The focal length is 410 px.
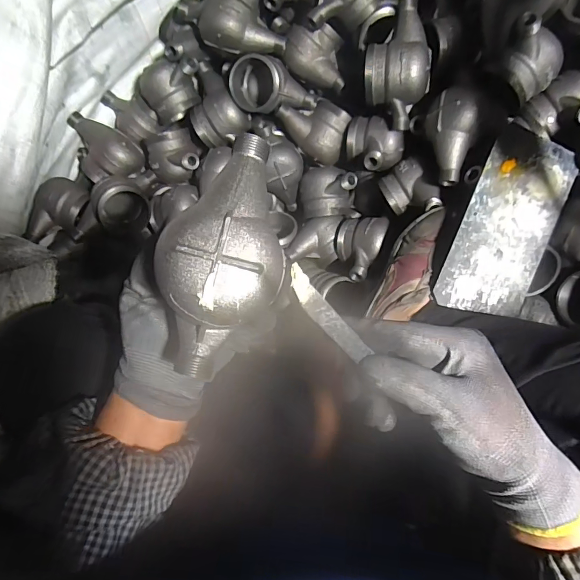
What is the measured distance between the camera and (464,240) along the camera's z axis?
1.629ft

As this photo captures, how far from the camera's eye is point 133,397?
289mm

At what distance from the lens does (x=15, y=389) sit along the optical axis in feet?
1.129

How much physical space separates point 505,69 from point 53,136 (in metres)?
0.637

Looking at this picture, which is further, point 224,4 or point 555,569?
point 224,4

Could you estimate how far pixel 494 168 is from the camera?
0.492 meters

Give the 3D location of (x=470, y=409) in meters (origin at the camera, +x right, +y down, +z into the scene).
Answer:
(0.096, 0.064, 0.220)

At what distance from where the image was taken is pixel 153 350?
0.953 feet

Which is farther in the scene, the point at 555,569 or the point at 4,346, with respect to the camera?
the point at 4,346

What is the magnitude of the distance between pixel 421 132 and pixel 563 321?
1.042ft

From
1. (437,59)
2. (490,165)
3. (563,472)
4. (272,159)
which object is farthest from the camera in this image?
(272,159)

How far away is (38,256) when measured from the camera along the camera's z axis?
372 mm

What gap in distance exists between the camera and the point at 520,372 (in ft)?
1.304

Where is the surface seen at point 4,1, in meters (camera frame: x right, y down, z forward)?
(-0.303, -0.305, 0.437)

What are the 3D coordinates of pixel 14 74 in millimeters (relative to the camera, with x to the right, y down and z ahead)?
(-310, -242, 464)

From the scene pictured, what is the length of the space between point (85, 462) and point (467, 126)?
529 millimetres

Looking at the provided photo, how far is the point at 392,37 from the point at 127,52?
0.404m

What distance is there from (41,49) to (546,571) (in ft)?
2.136

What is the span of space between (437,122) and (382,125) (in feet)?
0.316

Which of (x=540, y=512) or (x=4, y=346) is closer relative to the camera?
(x=540, y=512)

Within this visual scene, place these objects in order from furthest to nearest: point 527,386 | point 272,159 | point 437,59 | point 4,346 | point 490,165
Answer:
point 272,159 > point 437,59 > point 490,165 > point 527,386 > point 4,346

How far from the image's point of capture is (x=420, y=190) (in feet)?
1.907

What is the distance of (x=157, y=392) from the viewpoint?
0.958ft
